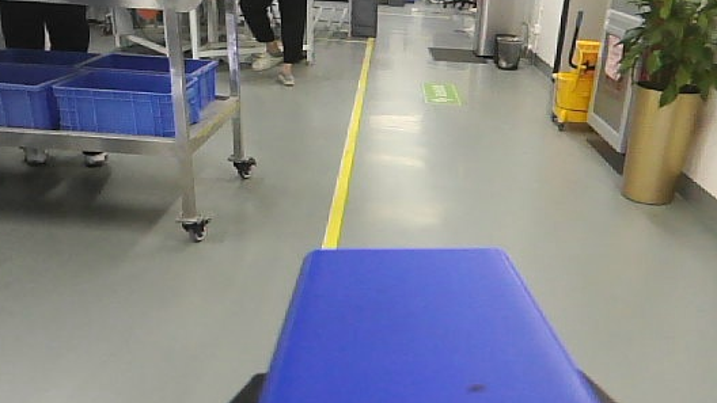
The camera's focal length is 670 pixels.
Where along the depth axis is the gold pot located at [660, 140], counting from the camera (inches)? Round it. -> approximately 121 inches
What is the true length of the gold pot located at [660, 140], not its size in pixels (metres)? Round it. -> approximately 0.46 metres
